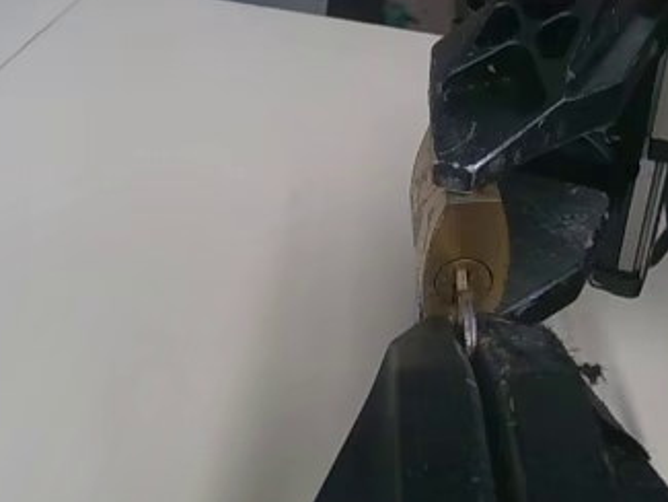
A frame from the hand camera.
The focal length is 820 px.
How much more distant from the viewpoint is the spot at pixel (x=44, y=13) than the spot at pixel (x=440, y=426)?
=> That's about 47.7 cm.
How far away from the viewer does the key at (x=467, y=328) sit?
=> The depth is 8.9 cm.
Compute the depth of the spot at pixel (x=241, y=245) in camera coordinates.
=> Approximately 36.6 cm.
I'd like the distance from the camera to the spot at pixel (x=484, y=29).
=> About 12.2 cm.
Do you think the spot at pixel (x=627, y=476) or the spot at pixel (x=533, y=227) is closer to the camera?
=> It's the spot at pixel (x=627, y=476).
